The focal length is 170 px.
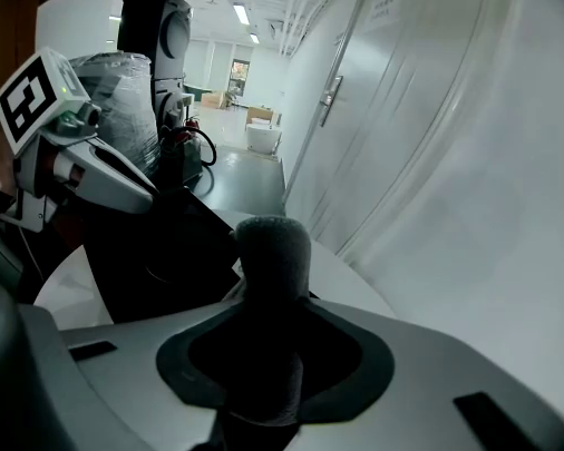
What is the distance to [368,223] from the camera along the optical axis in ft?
1.58

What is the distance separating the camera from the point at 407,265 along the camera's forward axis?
327 mm

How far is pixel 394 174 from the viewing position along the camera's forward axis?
40.7 cm

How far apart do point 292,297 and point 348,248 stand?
51.4 cm

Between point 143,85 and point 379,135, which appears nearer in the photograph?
point 379,135

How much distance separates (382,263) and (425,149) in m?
0.30

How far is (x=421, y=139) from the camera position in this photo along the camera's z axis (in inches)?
12.42

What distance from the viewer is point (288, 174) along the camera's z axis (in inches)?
73.10

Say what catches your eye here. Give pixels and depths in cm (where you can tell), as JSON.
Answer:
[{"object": "box", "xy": [157, 253]}, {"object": "cloth", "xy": [274, 255], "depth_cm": 9.7}]

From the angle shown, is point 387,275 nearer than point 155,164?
Yes

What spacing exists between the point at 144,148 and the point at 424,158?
1.45 meters

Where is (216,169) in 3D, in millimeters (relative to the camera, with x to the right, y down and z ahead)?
(-880, -749, 2098)

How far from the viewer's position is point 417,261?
304mm

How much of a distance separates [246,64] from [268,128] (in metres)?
3.67

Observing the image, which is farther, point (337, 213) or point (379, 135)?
point (337, 213)

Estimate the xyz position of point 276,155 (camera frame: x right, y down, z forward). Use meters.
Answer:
(-0.093, -1.373, 3.114)

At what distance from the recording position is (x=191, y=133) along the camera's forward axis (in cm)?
129.1

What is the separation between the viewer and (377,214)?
45.3cm
